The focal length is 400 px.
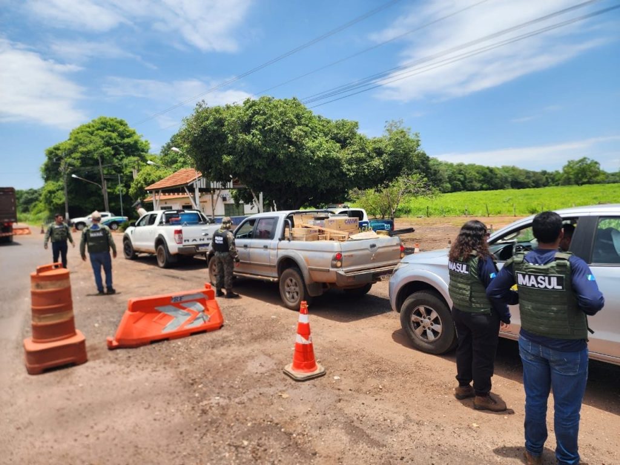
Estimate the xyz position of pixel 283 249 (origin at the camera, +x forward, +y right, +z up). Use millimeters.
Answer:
(7652, -509, -334)

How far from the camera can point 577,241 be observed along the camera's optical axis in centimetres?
394

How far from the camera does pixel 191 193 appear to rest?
27.2m

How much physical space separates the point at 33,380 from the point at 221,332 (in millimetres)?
2438

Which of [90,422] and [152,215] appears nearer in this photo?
[90,422]

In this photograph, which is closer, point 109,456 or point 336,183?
point 109,456

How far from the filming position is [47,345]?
474 cm

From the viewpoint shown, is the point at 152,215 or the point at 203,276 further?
the point at 152,215

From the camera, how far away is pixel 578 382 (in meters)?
2.65

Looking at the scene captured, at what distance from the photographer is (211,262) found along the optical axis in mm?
9312

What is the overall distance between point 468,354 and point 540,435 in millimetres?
1063

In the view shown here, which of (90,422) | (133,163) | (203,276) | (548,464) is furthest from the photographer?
(133,163)

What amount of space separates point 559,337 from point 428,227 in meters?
28.0

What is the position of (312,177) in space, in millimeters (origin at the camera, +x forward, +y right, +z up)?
(15156, 81, 2099)

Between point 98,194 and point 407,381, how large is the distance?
50191 mm

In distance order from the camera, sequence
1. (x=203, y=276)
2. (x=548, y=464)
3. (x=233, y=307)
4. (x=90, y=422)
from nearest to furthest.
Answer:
(x=548, y=464)
(x=90, y=422)
(x=233, y=307)
(x=203, y=276)

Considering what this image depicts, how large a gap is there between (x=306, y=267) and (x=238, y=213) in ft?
77.8

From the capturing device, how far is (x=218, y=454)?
3137mm

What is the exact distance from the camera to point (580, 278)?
258cm

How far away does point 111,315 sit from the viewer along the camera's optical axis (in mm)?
7297

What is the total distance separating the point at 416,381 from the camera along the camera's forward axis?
14.5 feet

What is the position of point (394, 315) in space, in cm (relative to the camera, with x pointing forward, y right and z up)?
(708, 151, -148)

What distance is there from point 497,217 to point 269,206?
3001cm
